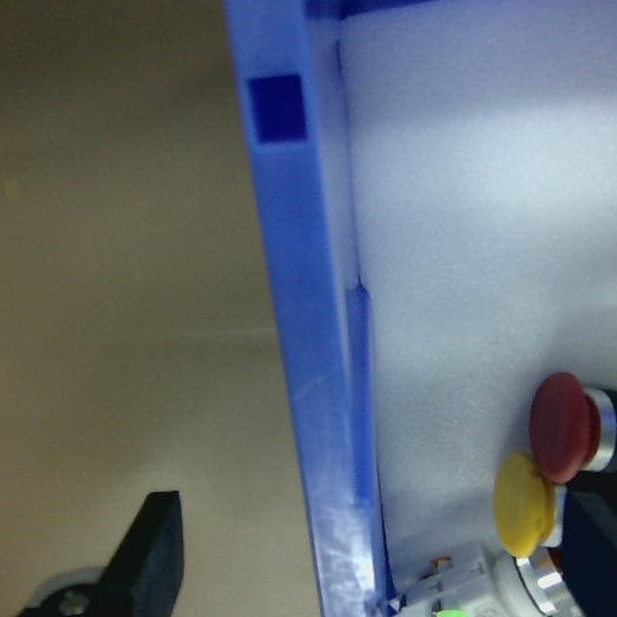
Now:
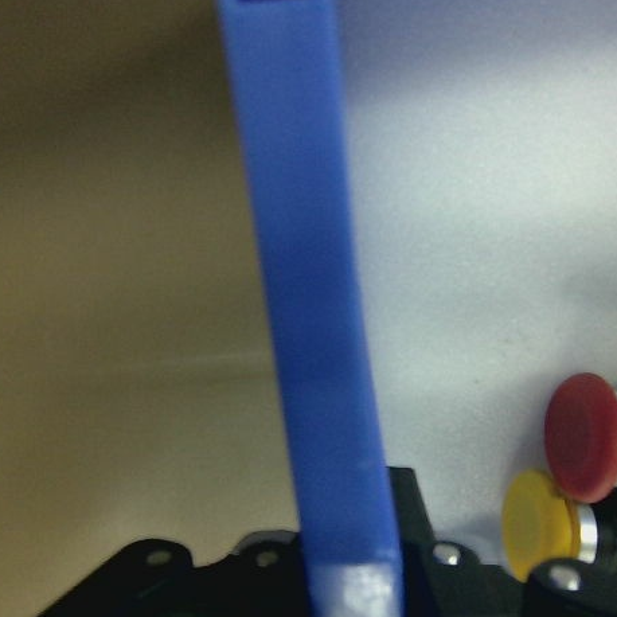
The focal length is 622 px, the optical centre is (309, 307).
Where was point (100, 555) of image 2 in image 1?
[142, 502]
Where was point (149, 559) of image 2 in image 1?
on the gripper
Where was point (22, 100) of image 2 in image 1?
[99, 100]
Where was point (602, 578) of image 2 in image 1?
on the gripper
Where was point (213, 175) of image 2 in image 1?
hidden
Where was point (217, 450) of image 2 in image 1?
[251, 414]
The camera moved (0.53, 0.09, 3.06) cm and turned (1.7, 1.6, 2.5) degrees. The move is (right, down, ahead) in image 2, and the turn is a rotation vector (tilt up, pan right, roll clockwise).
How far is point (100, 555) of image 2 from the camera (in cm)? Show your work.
Same point in image 1: (142, 502)
Lens distortion: small
Without the rotation = (142, 502) rotated by (-1.7, -1.6, -2.5) degrees = (131, 532)
Shift in x = 131 − 100 = 31 px
Pixels from centre = 131 − 309 = -178 px
Depth = (focal length × move right − pixels from centre × move ahead) / shift = (622 × 0.53 − (-178) × 3.06) / 31 = (329.66 − (-544.68)) / 31 = 874.34 / 31 = 28.2 cm
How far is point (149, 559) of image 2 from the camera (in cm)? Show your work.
Same point in image 1: it moves with the camera, so can't triangulate
Depth by eye ≈ 11.8 cm
